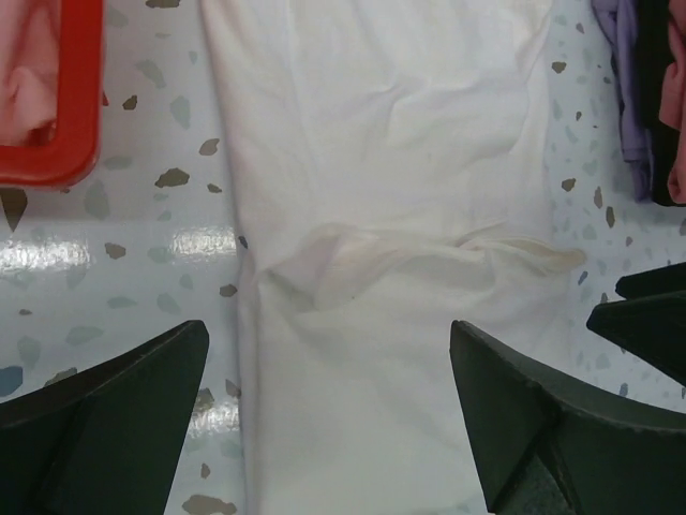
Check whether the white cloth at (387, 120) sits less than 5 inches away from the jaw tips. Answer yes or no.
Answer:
no
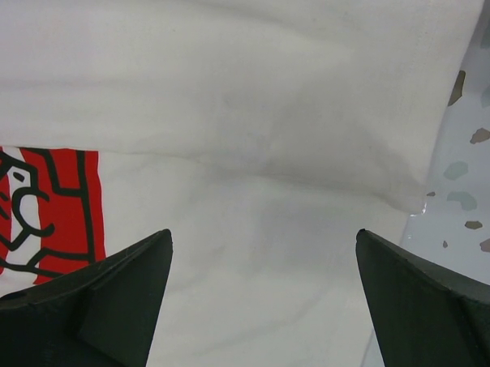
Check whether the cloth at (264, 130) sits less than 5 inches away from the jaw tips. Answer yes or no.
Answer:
yes
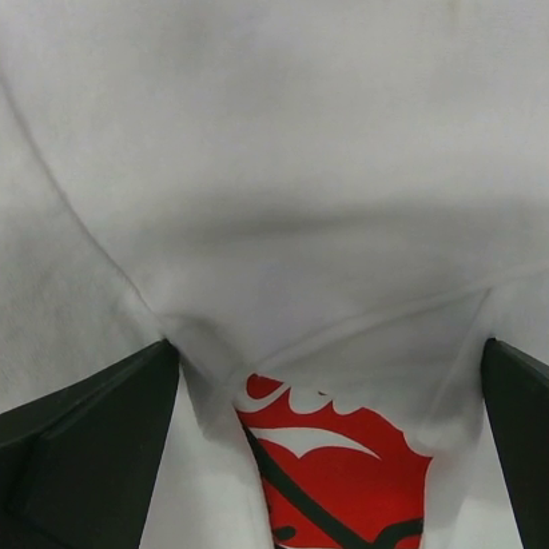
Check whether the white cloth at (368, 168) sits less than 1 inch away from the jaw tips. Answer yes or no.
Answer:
no
